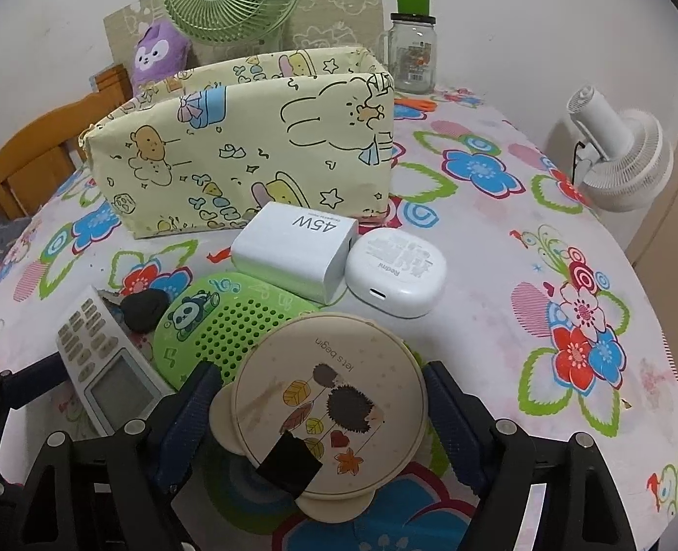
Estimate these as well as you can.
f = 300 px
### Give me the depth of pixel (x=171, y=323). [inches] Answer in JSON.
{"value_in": 5.5}

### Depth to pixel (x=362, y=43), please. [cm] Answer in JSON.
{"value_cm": 46.8}

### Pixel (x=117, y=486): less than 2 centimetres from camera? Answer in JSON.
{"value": false}

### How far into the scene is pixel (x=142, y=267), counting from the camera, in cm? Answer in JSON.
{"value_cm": 18.0}

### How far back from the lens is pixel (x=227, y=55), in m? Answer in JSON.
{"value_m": 0.467}

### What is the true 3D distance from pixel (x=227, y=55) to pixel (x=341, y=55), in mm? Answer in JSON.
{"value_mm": 418}

